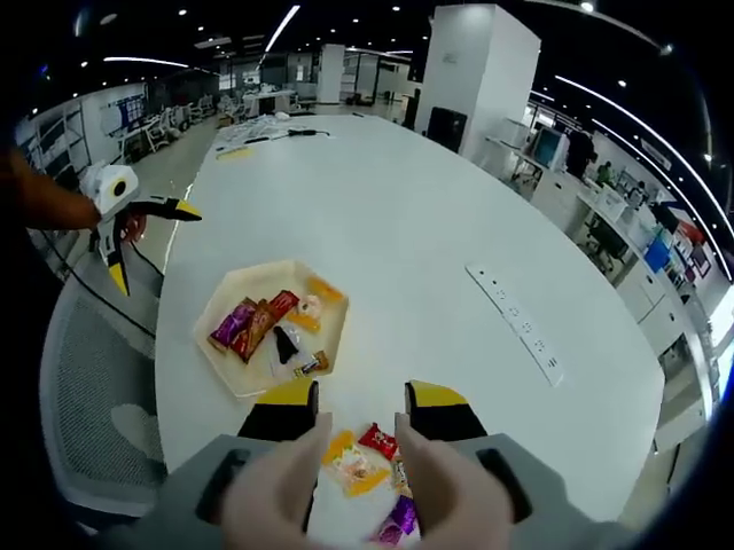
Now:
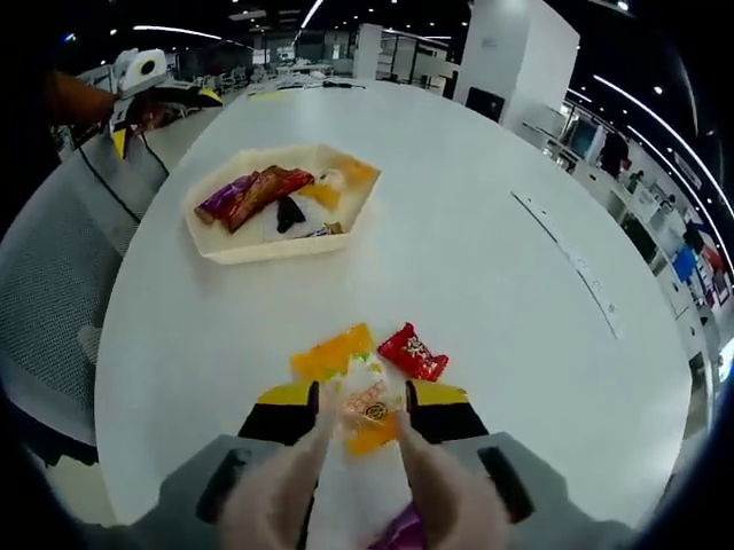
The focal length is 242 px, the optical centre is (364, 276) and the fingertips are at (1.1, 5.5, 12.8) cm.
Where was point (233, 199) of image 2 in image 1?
[239, 335]
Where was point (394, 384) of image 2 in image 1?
[369, 459]
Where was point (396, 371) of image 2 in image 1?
[370, 451]
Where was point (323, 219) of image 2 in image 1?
[312, 349]
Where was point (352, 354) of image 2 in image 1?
[343, 448]
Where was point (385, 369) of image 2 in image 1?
[363, 452]
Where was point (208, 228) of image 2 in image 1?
[223, 357]
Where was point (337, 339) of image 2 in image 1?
[335, 439]
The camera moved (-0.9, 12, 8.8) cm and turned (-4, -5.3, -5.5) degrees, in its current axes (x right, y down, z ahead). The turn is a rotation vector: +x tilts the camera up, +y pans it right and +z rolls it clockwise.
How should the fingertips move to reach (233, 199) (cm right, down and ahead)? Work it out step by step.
Match in image 1: (239, 335)
Lens distortion: too large to triangulate
Depth ≈ 20.8 cm
Right of the camera ≈ -13.1 cm
Down from the camera ≈ -7.7 cm
Offset = (right, down, depth) - fingertips = (-13.1, -7.7, 20.8) - (1.1, 5.5, 12.8) = (-14.2, -13.2, 8.0) cm
Is that point where the fingertips would close? no
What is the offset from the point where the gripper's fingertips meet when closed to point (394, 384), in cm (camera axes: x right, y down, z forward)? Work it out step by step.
Match in image 1: (369, 459)
Lens distortion: too large to triangulate
Depth ≈ 13.8 cm
Right of the camera ≈ 1.9 cm
Down from the camera ≈ 6.7 cm
Offset = (right, down, depth) - fingertips = (1.9, 6.7, 13.8) - (1.1, 5.5, 12.8) = (0.8, 1.2, 1.0) cm
Is that point where the fingertips would close? maybe
